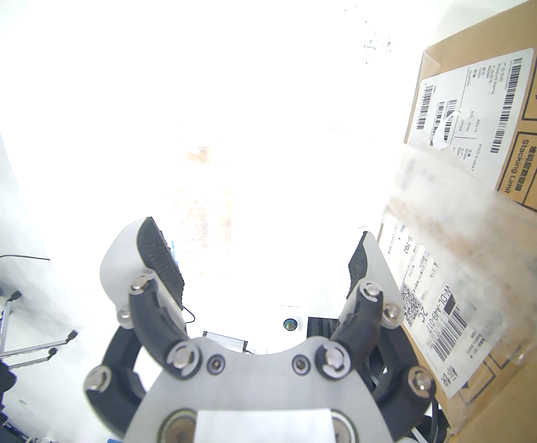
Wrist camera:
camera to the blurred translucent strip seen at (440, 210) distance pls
13.4 cm

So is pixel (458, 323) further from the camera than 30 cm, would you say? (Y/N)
N

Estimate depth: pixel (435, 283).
13.4 cm

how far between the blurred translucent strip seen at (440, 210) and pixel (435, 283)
5.2 cm

